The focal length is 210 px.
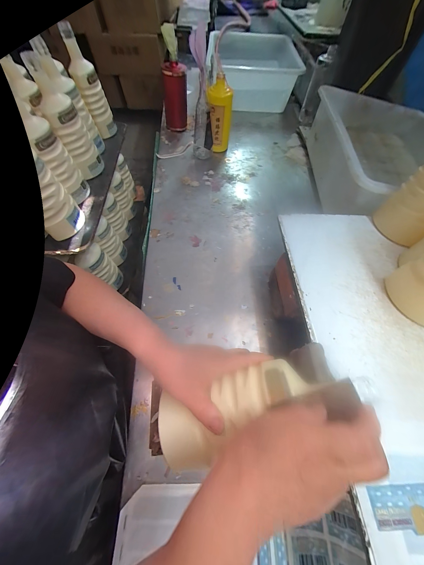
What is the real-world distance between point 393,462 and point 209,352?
0.24 metres

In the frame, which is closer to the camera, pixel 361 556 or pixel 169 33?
pixel 361 556

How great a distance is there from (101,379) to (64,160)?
19.52 inches

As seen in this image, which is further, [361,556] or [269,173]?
[269,173]

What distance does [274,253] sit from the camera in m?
0.54

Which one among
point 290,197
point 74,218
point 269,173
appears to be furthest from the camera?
point 269,173

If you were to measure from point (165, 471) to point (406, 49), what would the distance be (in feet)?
4.26

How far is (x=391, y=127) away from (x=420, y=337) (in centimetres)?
76.6

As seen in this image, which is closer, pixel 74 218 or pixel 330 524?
pixel 330 524

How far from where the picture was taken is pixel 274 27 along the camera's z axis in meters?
0.88

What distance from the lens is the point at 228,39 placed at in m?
0.74

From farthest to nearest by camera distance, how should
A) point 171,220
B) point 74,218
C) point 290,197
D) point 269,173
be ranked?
point 269,173
point 290,197
point 171,220
point 74,218

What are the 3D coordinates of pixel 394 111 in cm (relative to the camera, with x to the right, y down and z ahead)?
(58.4, -54.7, 66.5)

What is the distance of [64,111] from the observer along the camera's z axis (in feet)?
1.52

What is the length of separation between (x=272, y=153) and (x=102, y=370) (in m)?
0.84

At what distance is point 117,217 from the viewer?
748 millimetres

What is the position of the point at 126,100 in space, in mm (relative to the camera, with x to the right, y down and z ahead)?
(-629, -1335, 1525)

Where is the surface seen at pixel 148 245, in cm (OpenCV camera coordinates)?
(-15.9, -9.4, 52.1)

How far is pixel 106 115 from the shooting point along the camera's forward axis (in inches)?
24.50

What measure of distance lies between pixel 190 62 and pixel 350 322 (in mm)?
1258

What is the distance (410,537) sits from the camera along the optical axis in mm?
208

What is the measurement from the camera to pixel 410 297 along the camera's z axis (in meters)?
0.33

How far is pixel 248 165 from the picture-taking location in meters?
0.72
